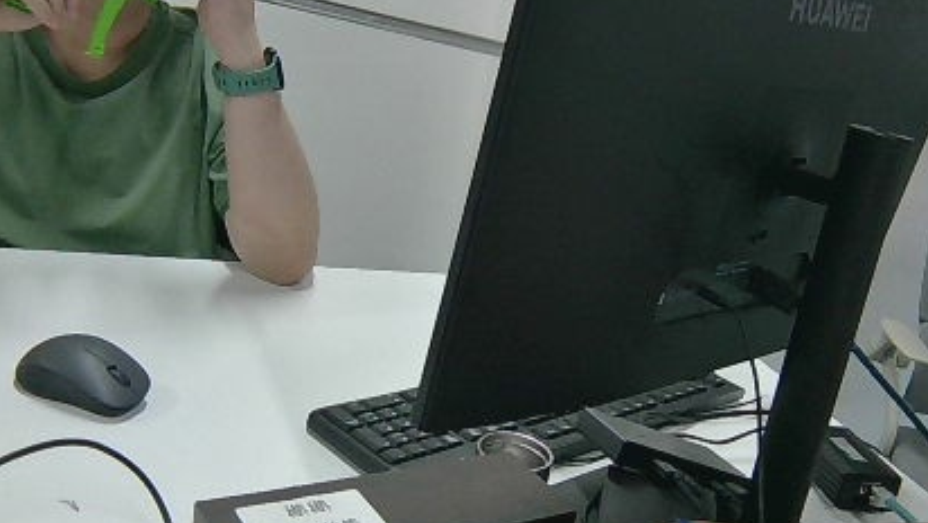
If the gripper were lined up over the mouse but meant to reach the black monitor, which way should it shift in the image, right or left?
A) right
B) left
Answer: A)
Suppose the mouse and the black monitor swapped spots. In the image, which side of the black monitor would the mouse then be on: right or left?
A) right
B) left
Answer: A)
